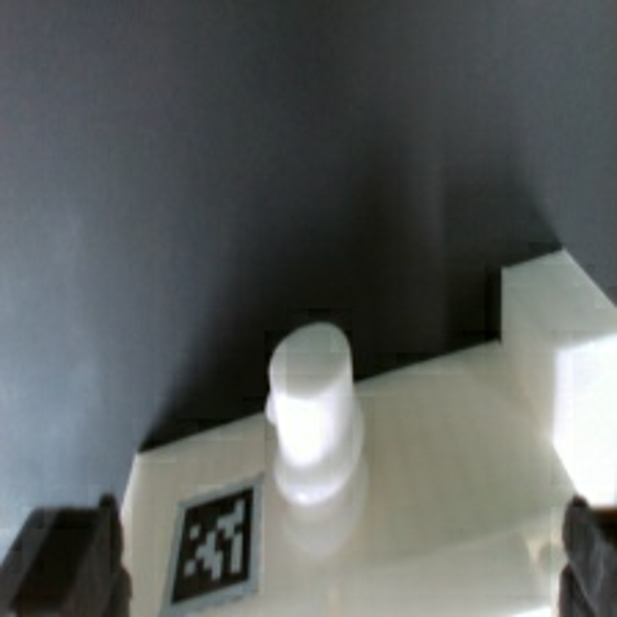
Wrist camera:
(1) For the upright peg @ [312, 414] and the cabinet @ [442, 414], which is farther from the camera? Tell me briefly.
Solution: The cabinet sits farther back.
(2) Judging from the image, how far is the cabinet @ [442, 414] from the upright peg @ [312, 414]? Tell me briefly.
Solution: ~4.8 centimetres
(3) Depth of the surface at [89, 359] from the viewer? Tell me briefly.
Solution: Close to 13.4 centimetres.
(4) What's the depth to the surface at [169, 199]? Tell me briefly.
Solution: 12.3 centimetres, roughly.
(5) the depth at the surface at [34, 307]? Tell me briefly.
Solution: The depth is 12.8 centimetres.
